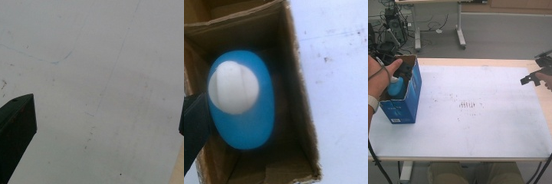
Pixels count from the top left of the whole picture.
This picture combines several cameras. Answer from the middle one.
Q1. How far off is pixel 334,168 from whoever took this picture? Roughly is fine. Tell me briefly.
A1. Roughly 0.32 metres.

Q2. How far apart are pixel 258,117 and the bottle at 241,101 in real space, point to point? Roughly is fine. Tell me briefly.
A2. Straight line: 0.03 metres.

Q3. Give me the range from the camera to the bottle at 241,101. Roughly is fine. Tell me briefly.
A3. 0.12 metres.

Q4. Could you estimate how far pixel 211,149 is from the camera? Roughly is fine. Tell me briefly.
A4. Around 0.17 metres.

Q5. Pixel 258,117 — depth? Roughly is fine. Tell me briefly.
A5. It's 0.14 metres away.

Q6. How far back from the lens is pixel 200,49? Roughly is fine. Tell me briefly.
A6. I'd estimate 0.20 metres.

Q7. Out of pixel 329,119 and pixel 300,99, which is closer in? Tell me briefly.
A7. The nearer one is pixel 300,99.

